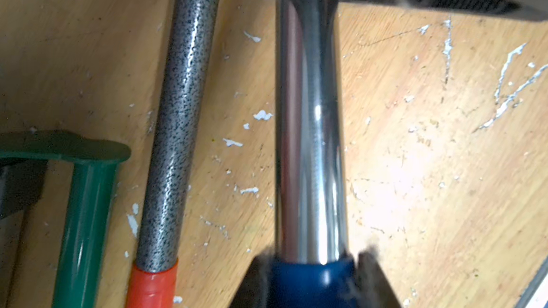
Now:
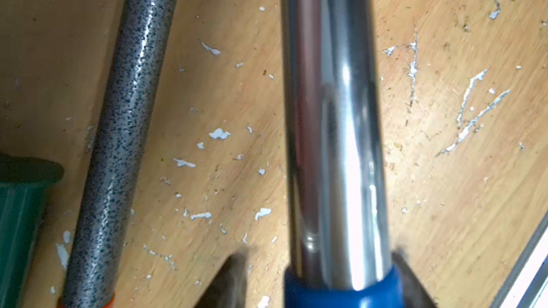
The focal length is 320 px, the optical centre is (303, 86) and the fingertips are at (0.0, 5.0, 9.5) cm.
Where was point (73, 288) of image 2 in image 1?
[145, 251]
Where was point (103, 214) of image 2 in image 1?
[167, 187]
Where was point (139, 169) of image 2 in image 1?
[194, 148]
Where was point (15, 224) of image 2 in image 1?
[95, 196]
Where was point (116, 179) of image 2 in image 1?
[175, 156]
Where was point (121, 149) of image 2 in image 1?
[179, 129]
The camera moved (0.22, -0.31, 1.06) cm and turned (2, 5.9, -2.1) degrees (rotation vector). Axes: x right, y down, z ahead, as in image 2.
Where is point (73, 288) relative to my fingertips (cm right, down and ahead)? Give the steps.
In image 1: (145, 251)
Lens distortion: small
Corrected for the turn = (145, 251) rotated by (-2, -5.9, 2.1) degrees = (91, 269)
Shift in y = 269 - 288 = -19 px
Pixels from centre = 269 - 86 = 183 px
Depth = (focal length * move down - pixels from centre * move ahead) / shift = (320 * (-0.31) - 183 * 1.06) / (-19) = (-99.2 - 193.98) / (-19) = -293.18 / (-19) = 15.4 cm
Right of the camera ≈ -11.1 cm
Down from the camera ≈ 9.1 cm
From the fingertips = (right, down, depth) - fingertips = (-11.1, 9.1, 15.4) - (0.0, 5.0, 9.5) = (-11.1, 4.1, 5.9) cm
Would the fingertips close on that exact spot? no
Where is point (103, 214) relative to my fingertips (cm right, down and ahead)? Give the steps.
In image 1: (167, 187)
Lens distortion: small
Corrected for the turn = (167, 187) rotated by (-2, -5.9, 2.1) degrees = (120, 199)
Shift in x = 120 - 103 = 17 px
Pixels from centre = 120 - 303 = -183 px
Depth = (focal length * move right - pixels from centre * move ahead) / shift = (320 * 0.22 - (-183) * 1.06) / 17 = (70.4 - (-193.98)) / 17 = 264.38 / 17 = 15.6 cm
Right of the camera ≈ -9.8 cm
Down from the camera ≈ 5.9 cm
From the fingertips = (right, down, depth) - fingertips = (-9.8, 5.9, 15.6) - (0.0, 5.0, 9.5) = (-9.8, 0.9, 6.1) cm
Would the fingertips close on that exact spot? no
